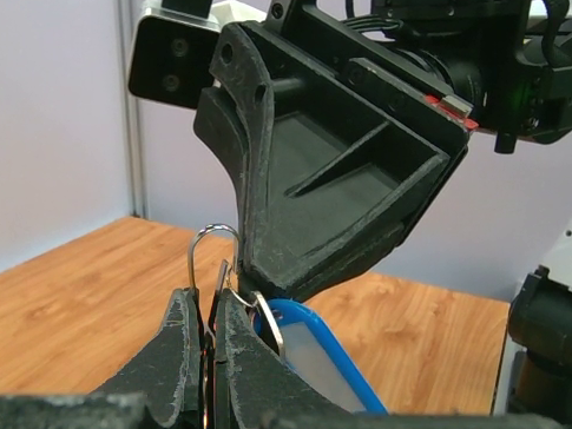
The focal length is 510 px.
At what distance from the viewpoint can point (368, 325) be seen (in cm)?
68.2

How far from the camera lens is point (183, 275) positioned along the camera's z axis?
78.5cm

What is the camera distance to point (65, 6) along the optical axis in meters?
0.831

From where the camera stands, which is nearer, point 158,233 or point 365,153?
point 365,153

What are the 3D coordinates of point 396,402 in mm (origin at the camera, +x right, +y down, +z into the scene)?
(114, 197, 543)

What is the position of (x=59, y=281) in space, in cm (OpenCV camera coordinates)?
(-35.1, 10.3, 74.4)

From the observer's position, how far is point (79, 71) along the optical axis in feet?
2.890

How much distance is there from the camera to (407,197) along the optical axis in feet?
0.541

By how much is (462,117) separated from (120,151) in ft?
3.030

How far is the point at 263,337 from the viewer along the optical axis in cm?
12.5

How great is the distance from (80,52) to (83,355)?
22.05 inches

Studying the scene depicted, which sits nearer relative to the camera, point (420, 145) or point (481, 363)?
point (420, 145)

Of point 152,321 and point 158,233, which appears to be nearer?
point 152,321

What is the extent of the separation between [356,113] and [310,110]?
0.018 metres

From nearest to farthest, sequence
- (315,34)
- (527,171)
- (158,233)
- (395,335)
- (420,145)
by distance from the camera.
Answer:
(420,145) < (315,34) < (395,335) < (527,171) < (158,233)

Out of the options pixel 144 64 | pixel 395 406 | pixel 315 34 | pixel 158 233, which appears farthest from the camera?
pixel 158 233

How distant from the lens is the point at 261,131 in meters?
0.170

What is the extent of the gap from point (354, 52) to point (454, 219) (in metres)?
0.674

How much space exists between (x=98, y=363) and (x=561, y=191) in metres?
0.657

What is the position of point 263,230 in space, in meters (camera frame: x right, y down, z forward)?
(-0.007, 0.005, 0.142)

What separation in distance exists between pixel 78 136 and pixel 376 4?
76.9 cm

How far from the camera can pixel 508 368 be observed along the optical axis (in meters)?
0.612

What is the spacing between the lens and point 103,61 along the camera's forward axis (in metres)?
0.927
